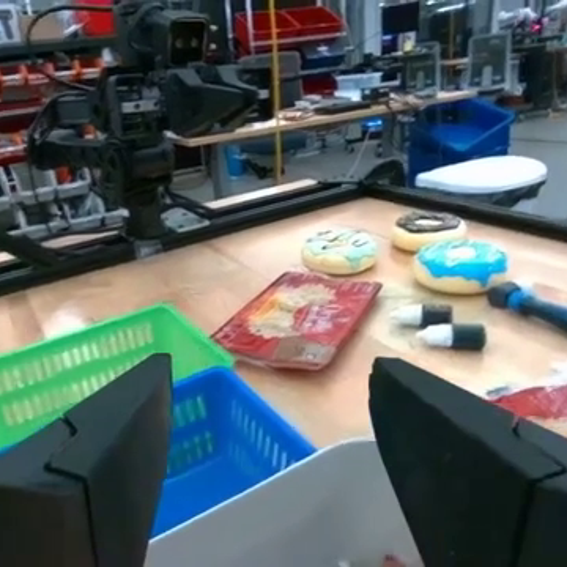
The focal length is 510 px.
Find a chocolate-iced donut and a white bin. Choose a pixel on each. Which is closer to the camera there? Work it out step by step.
Chocolate-iced donut: pixel (422, 229), depth: about 57.1 cm
White bin: pixel (317, 518), depth: about 20.3 cm
Compare the depths: 20.3 < 57.1
Answer: white bin
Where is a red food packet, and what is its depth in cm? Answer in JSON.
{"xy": [292, 325], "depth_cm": 43.5}
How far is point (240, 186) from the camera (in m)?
3.799
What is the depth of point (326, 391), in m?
0.367
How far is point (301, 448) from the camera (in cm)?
23.6
